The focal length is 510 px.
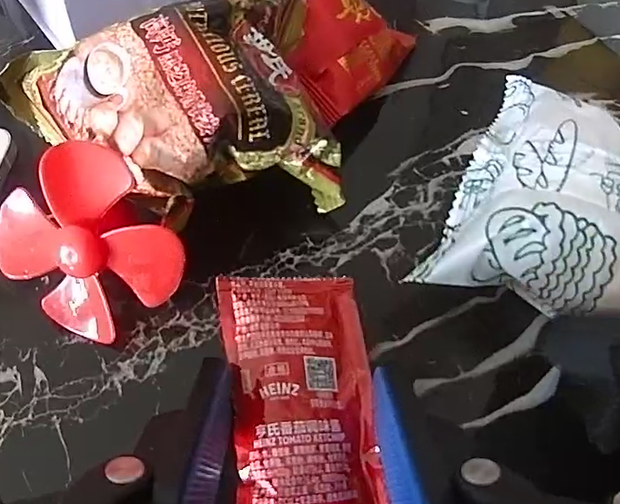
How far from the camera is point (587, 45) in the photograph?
0.739ft

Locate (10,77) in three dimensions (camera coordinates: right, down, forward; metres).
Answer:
(-0.091, -0.053, 0.130)

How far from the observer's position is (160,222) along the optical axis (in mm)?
130

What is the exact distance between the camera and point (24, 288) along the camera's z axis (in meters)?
0.143

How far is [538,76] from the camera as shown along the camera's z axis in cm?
20.5

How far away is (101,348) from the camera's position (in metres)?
0.135

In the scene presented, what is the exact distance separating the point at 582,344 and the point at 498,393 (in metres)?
0.027

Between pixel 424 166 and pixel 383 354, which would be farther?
pixel 424 166

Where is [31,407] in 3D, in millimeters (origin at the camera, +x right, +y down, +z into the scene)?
(-78, 44, 124)

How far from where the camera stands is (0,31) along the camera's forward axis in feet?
0.722

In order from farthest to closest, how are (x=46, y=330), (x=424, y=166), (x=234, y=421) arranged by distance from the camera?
(x=424, y=166), (x=46, y=330), (x=234, y=421)

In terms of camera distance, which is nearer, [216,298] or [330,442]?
[330,442]

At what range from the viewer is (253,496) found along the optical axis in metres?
0.108

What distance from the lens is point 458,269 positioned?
0.420 feet

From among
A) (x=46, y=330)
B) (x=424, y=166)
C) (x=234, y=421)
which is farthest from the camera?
(x=424, y=166)

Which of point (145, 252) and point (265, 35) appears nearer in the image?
point (145, 252)

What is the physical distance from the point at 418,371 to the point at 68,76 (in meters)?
0.127

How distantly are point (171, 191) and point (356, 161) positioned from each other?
7.1cm

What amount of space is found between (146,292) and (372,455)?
7.0cm

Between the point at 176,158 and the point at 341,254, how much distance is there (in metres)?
0.059

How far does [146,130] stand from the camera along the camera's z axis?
4.58 inches

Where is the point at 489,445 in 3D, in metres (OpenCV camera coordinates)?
(0.048, 0.052, 0.124)

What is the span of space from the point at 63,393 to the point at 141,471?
6.7cm
